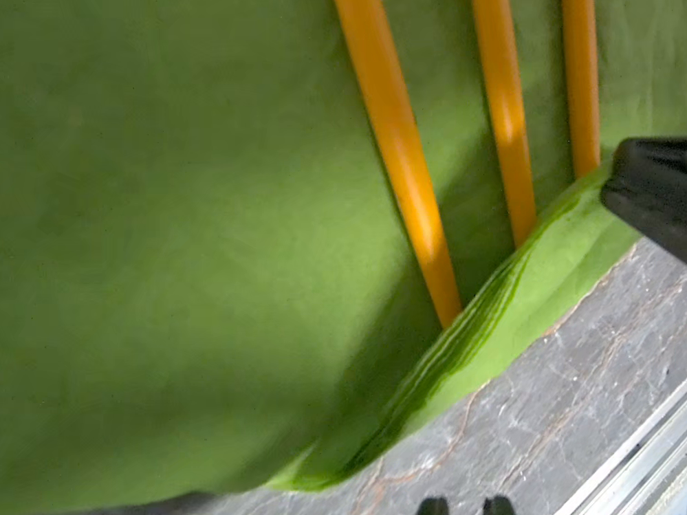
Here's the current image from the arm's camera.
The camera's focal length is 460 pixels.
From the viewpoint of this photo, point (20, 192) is 7.7 cm away.
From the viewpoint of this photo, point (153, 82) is 7.9 cm away.
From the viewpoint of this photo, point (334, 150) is 9.2 cm away.
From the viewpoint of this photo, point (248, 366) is 9.7 cm away.
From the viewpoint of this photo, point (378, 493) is 12.8 cm away.
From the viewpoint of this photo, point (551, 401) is 15.1 cm away.
